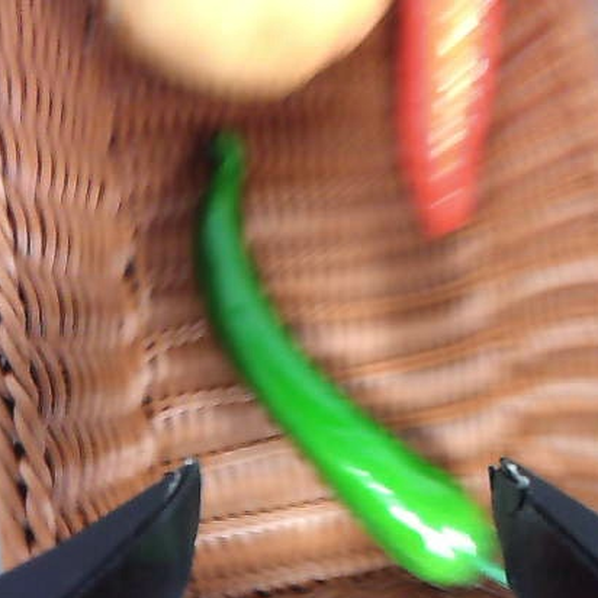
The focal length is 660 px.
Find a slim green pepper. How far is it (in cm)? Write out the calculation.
Pixel: (317, 408)
Edge pixels: (203, 203), (461, 586)
Size in pixels = sqrt((461 - 203)^2 + (586 - 203)^2) = 462 px
Physical size: about 14.6 cm
Depth = focal length * physical size / size in pixels = 660 * 14.6 / 462 = 20.9 cm
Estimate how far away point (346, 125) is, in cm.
24.1
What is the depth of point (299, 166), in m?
0.236
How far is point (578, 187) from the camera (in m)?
0.213
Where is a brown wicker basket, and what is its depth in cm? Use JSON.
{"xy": [50, 291], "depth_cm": 17.9}
